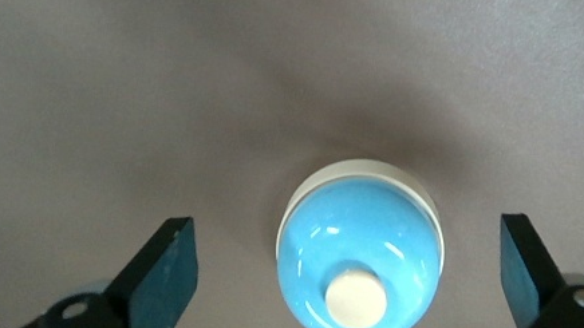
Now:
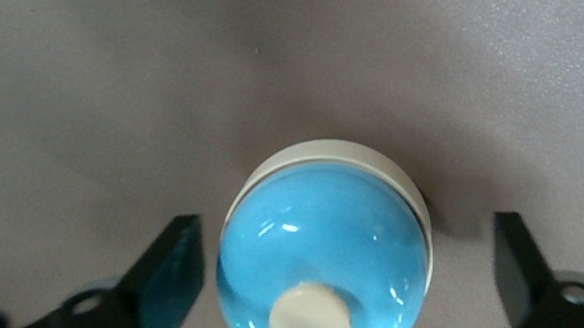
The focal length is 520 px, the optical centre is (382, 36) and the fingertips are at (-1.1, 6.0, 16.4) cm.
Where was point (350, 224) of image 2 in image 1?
[380, 226]
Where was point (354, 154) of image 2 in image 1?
[380, 170]
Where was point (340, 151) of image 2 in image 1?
[370, 169]
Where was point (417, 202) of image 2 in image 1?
[429, 205]
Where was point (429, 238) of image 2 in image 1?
[439, 235]
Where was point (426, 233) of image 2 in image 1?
[437, 231]
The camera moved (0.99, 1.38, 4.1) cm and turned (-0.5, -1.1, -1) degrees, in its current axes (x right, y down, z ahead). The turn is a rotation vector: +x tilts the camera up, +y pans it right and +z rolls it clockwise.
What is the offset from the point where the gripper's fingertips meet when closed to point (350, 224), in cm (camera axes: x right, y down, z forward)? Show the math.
Match in image 1: (380, 226)
Lens distortion: small
With the camera's turn undone = (380, 226) rotated by (0.5, 1.1, 1) degrees = (387, 221)
Parallax in x = 387 − 350 = 37 px
Pixels from centre = 387 − 382 = 5 px
Depth = (focal length × move right − pixels from centre × move ahead) ÷ parallax = (520 × 0.99 − 5 × 4.1) ÷ 37 = (514.8 − 20.5) ÷ 37 = 494.3 ÷ 37 = 13.4 cm
Right of the camera = (x − centre x) × depth ÷ focal length = (350 − 382) × 13.4 ÷ 520 = -0.8 cm
Down from the camera = (y − centre y) × depth ÷ focal length = (224 − 36) × 13.4 ÷ 520 = 4.8 cm
Offset = (right, down, depth) − fingertips = (-0.8, 4.8, 13.4) − (-1.1, 6.0, 16.4) = (0.3, -1.2, -3.0) cm
If I closed now, would that point be between the fingertips? maybe
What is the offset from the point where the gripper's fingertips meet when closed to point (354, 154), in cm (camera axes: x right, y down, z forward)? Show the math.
Match in image 1: (380, 170)
Lens distortion: small
With the camera's turn undone = (380, 170) rotated by (0.5, 1.1, 1) degrees = (388, 165)
Parallax in x = 388 − 354 = 34 px
Pixels from centre = 388 − 382 = 6 px
Depth = (focal length × move right − pixels from centre × move ahead) ÷ parallax = (520 × 0.99 − 6 × 4.1) ÷ 34 = (514.8 − 24.6) ÷ 34 = 490.2 ÷ 34 = 14.4 cm
Right of the camera = (x − centre x) × depth ÷ focal length = (354 − 382) × 14.4 ÷ 520 = -0.8 cm
Down from the camera = (y − centre y) × depth ÷ focal length = (154 − 36) × 14.4 ÷ 520 = 3.3 cm
Offset = (right, down, depth) − fingertips = (-0.8, 3.3, 14.4) − (-1.1, 6.0, 16.4) = (0.3, -2.7, -2.0) cm
If I closed now, would that point be between the fingertips? no
